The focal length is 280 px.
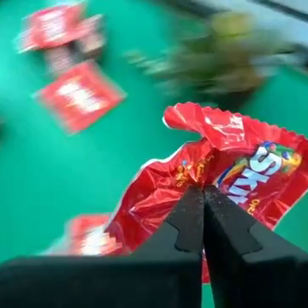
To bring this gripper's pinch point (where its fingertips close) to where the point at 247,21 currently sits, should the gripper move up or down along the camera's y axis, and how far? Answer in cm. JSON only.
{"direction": "up", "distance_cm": 15.4}

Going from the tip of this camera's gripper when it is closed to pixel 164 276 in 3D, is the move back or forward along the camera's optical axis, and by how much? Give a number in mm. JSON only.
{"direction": "back", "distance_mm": 74}

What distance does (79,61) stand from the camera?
389 mm

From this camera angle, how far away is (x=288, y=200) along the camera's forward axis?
0.114 metres

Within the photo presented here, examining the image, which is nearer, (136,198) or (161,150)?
(136,198)

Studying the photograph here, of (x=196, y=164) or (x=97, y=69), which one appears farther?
(x=97, y=69)

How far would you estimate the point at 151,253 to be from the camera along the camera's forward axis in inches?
2.31

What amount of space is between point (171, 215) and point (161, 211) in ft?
0.109

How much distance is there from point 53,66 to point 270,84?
0.286 metres

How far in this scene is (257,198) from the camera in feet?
0.376

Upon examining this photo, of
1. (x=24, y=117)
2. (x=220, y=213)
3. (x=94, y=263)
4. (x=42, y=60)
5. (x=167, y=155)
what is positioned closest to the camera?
(x=94, y=263)

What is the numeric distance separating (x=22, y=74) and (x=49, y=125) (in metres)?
0.104

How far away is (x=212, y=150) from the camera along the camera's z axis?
4.20 inches

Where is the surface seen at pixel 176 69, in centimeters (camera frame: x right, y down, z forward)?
(2.3, -8.5, 28.0)

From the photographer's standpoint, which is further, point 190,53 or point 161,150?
point 161,150

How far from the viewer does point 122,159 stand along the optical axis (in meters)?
0.322

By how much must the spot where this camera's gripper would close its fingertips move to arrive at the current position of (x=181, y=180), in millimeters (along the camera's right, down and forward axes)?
(-8, -7, 3)

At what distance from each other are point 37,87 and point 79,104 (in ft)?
0.257

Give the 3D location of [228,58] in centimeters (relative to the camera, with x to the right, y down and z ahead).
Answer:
(6.7, -8.7, 24.8)

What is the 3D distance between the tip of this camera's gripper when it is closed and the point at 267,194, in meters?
0.029

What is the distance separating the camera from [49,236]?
0.962ft

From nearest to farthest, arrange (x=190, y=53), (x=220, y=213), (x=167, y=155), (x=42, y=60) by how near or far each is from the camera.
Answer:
(x=220, y=213)
(x=190, y=53)
(x=167, y=155)
(x=42, y=60)

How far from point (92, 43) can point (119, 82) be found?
0.215ft

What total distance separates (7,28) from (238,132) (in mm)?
478

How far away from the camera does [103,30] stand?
42.8cm

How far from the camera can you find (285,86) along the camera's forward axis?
0.340 m

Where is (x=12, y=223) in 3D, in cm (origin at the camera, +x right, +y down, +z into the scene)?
(-14.8, 7.3, 30.5)
